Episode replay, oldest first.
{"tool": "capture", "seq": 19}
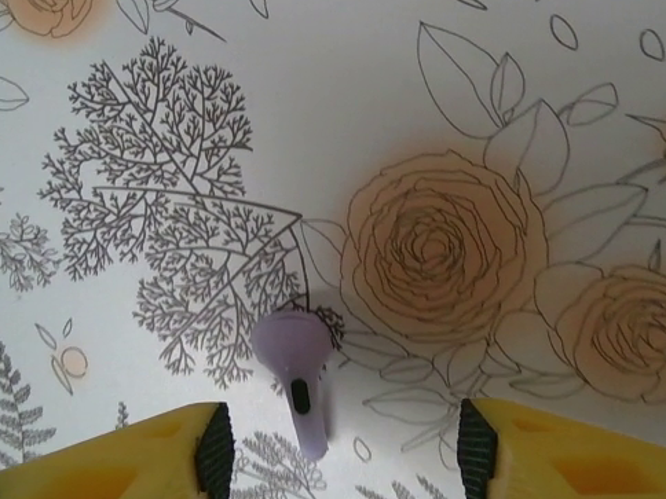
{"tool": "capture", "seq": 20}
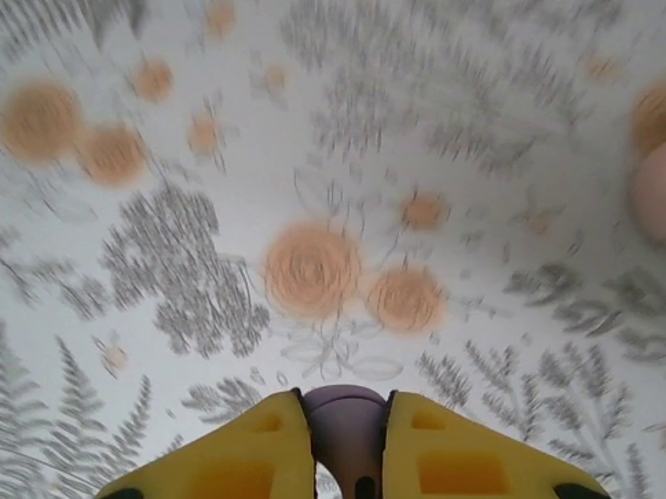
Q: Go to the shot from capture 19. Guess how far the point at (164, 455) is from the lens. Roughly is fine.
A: 0.07 meters
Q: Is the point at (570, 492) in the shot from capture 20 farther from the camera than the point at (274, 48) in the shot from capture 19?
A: no
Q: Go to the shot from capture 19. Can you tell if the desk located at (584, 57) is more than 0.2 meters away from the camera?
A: no
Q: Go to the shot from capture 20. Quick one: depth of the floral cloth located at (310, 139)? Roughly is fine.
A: 0.24 meters
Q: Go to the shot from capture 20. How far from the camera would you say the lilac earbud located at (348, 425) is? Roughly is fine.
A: 0.09 meters
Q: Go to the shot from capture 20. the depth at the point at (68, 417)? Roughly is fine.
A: 0.23 meters
